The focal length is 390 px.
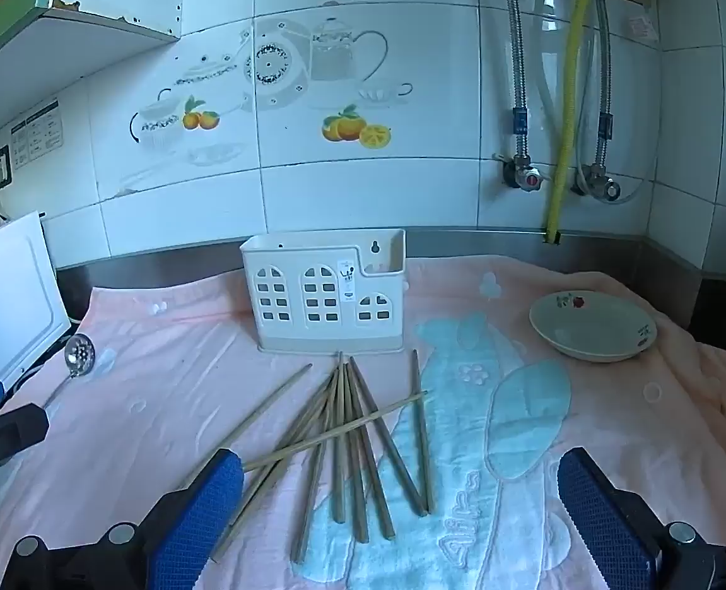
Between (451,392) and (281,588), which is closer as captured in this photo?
(281,588)

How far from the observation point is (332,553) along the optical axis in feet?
0.777

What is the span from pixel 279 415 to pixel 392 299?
18.4 cm

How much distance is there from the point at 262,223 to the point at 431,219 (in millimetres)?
263

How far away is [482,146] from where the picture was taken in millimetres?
532

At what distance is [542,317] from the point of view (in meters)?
0.500

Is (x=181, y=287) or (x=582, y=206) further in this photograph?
(x=181, y=287)

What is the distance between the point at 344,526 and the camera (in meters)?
0.259

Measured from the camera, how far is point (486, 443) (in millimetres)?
324

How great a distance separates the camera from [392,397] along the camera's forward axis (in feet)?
1.317

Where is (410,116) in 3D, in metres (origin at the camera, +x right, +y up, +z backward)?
(0.063, 0.262, -0.522)

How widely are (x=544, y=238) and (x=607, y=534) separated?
56.5 centimetres

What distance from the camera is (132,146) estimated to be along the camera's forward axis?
542 mm

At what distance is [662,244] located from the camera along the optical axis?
51.1cm

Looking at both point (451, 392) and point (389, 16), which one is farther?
point (389, 16)

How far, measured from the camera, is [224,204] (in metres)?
0.587

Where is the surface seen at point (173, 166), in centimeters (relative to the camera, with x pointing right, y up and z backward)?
(-31.0, 21.7, -55.9)

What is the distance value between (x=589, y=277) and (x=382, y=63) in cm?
45.3

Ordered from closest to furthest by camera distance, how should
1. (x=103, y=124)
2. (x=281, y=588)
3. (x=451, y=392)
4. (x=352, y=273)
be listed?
(x=281, y=588) < (x=451, y=392) < (x=352, y=273) < (x=103, y=124)

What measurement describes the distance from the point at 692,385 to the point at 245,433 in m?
0.498

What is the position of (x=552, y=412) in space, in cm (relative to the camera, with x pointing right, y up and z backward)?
(19.4, -11.7, -35.1)

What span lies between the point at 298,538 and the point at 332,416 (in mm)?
142

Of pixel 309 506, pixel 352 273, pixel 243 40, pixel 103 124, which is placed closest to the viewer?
pixel 309 506
